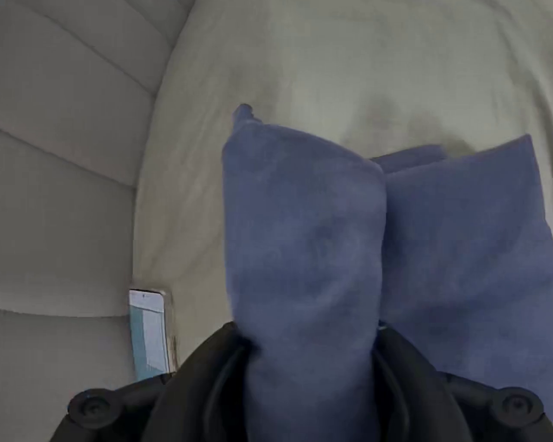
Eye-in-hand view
the surface at (184, 32) depth value:
368 mm
viewer distance to the surface at (480, 45):
122 mm
Euclidean the surface at (214, 222)–the surface at (260, 70):
162 mm
